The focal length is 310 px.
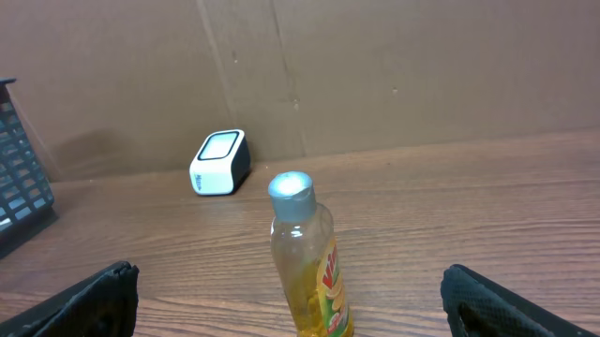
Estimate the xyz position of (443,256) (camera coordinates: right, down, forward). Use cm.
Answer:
(16.1, 9.8, 33.3)

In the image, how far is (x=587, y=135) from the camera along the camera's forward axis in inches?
19.58

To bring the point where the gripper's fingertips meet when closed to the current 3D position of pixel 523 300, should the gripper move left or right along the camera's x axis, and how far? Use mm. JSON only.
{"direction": "right", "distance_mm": 52}

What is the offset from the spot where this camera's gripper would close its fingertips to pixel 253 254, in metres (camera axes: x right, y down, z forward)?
(-0.058, 0.081, 0.308)

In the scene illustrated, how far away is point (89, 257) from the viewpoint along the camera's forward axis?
1.561ft

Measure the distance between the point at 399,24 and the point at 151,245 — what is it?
544mm

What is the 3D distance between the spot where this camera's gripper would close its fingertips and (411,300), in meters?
0.24

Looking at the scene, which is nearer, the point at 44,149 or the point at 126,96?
the point at 126,96

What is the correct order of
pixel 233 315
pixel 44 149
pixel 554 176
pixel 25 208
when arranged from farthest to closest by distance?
1. pixel 44 149
2. pixel 25 208
3. pixel 554 176
4. pixel 233 315

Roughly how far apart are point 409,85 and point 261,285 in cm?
42.6

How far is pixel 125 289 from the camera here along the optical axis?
3.49 inches

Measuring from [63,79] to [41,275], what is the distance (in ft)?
1.60

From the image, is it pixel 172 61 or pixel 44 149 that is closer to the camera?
pixel 172 61

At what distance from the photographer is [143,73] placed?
66.4 centimetres

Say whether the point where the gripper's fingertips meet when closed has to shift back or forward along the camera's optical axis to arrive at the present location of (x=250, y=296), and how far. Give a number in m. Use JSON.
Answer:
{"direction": "forward", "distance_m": 0.244}

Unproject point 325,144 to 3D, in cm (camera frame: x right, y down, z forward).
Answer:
(6.0, -4.7, 64.1)

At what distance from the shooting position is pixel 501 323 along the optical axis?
69 mm

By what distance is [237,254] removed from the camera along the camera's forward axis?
0.41 metres

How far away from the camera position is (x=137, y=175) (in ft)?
2.56

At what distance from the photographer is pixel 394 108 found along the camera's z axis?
0.57 metres

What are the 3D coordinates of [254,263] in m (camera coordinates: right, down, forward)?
(-0.055, 0.123, 0.387)

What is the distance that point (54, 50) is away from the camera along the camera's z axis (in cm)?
68.9

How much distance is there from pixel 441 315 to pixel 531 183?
0.27 meters

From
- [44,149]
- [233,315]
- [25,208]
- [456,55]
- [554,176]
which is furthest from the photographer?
[44,149]

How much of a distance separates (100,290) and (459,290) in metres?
0.10

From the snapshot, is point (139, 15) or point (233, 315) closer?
point (233, 315)

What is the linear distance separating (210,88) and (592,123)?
703 mm
